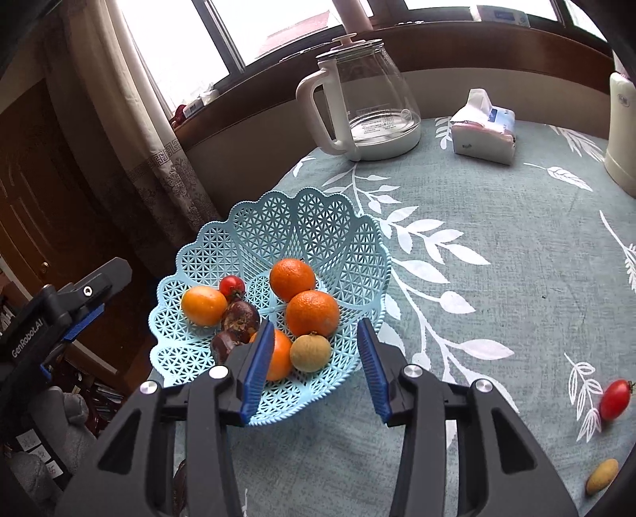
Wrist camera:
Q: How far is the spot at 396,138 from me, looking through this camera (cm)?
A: 32.3 centimeters.
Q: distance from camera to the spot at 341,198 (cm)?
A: 20.9 centimeters.
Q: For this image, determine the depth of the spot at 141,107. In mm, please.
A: 565 millimeters.
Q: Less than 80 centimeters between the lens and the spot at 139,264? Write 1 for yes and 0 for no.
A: 0
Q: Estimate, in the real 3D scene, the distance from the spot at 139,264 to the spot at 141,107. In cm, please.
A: 111.4 centimeters.
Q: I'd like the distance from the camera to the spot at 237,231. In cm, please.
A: 26.1 centimeters.
